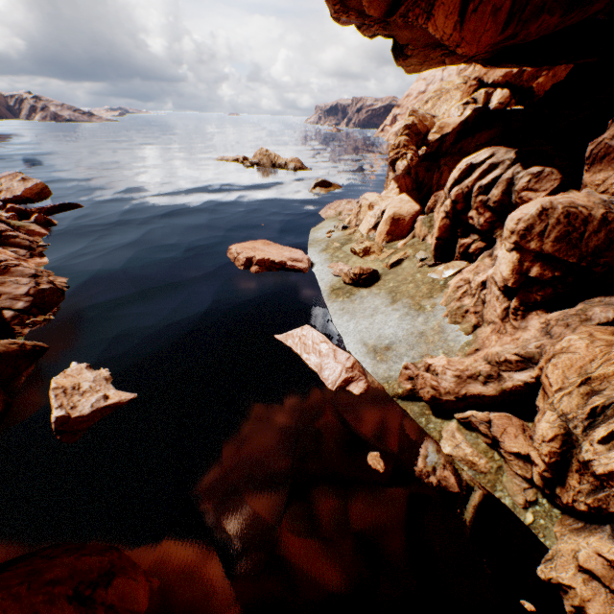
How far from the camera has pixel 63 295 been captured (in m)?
14.0

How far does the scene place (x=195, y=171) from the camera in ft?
139

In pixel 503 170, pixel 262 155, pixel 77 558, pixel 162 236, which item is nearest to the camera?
pixel 77 558

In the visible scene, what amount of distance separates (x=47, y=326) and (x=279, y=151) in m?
64.8

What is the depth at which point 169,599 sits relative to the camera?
5.55m

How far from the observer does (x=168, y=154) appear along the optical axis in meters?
55.5

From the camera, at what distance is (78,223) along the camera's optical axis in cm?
2255

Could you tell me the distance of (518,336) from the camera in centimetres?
779

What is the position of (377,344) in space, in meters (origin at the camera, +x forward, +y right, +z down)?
(11.30, 2.60, 1.40)

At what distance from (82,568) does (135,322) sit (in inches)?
338

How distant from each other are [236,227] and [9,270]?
42.9ft

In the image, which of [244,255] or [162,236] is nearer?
[244,255]

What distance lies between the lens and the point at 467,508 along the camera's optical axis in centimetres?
702

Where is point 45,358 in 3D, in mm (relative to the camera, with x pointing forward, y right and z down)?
(10656, -9074, 1782)

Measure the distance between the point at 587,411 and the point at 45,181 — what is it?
46700 millimetres

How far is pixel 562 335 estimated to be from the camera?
22.5 feet

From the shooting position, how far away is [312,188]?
34.3 m

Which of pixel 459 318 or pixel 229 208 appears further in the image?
pixel 229 208

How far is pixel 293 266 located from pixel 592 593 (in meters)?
14.6

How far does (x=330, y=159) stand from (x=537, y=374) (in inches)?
2298

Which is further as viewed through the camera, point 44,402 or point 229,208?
point 229,208

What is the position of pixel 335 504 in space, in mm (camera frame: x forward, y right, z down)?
(7012, 646, 4503)

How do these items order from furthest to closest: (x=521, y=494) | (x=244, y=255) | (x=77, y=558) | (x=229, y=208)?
(x=229, y=208) → (x=244, y=255) → (x=521, y=494) → (x=77, y=558)
